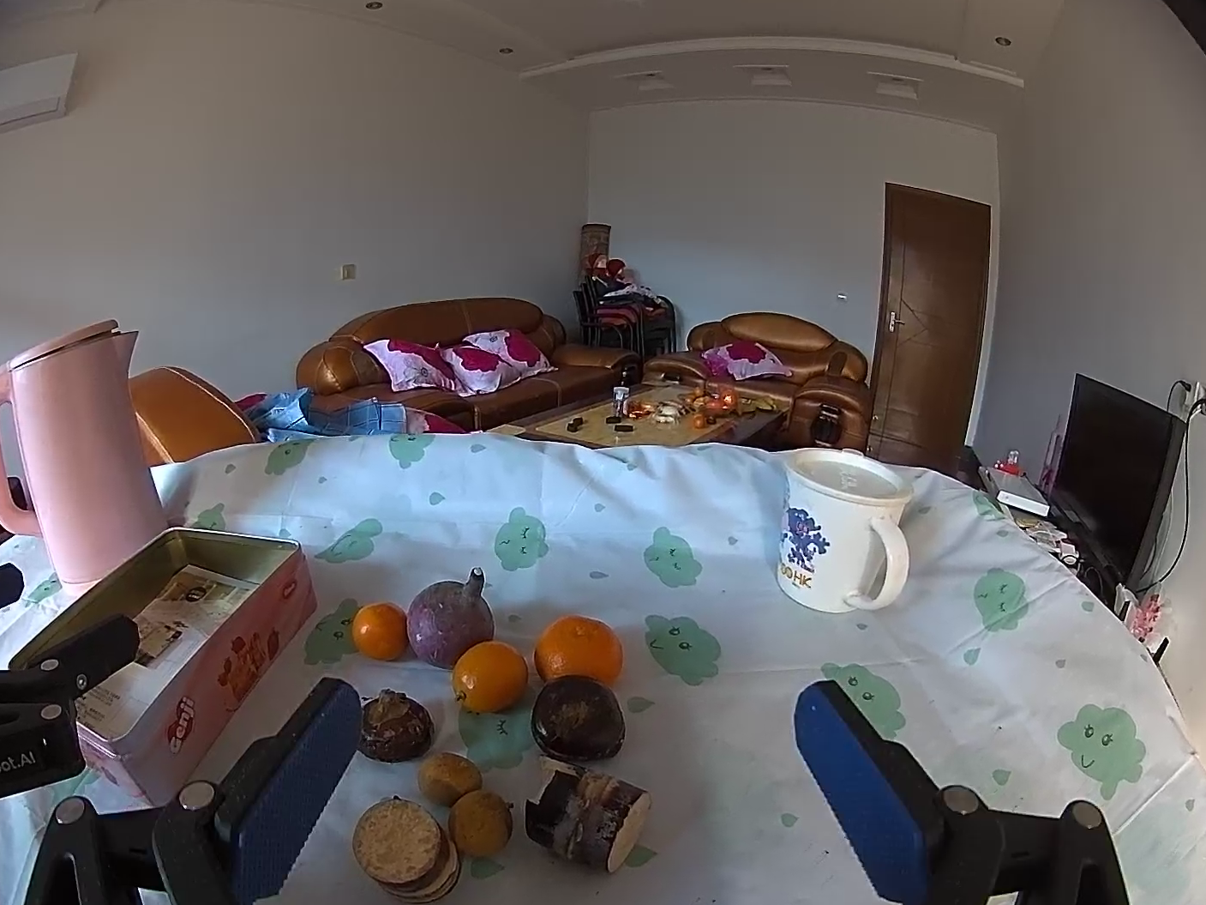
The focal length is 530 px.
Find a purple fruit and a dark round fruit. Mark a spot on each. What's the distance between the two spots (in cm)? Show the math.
Purple fruit: at (448, 616), depth ≈ 27.5 cm
Dark round fruit: at (577, 717), depth ≈ 23.2 cm
Gap in the image plane ≈ 8.0 cm
Depth gap = 27.5 - 23.2 = 4.3 cm
Distance = √(gap in the image plane² + depth gap²) = √(8.0² + 4.3²) = 9.1 cm
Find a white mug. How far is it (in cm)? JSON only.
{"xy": [838, 531], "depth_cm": 31.6}
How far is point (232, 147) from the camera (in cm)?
163.7
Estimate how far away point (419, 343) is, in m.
2.719
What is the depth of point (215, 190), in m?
1.681
